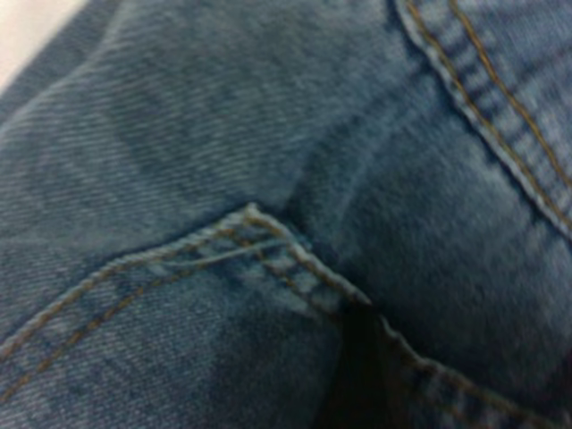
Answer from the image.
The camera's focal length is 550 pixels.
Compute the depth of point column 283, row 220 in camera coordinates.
0.124 metres
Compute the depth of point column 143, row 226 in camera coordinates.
0.122 metres
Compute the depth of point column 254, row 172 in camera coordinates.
0.125 metres
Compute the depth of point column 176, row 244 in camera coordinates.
0.122 metres
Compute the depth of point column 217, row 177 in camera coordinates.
0.124 metres
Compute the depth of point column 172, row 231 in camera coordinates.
0.122 metres
